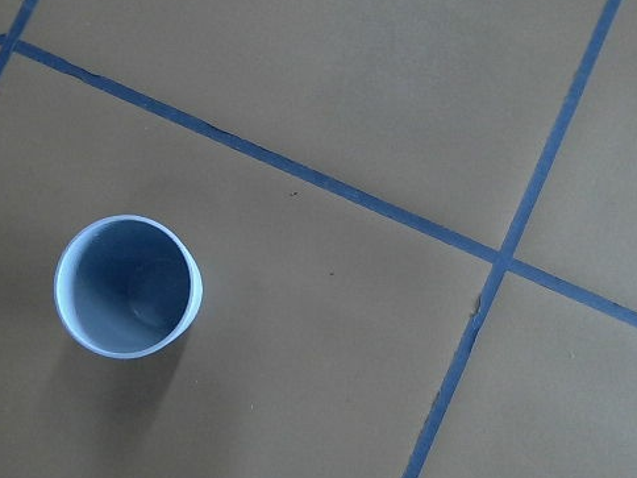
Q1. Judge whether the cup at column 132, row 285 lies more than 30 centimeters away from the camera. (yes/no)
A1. yes

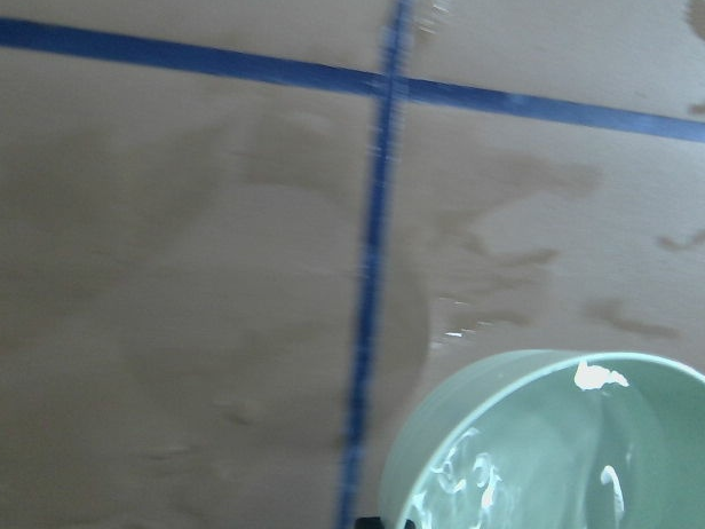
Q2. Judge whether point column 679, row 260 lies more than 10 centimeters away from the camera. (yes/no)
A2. yes

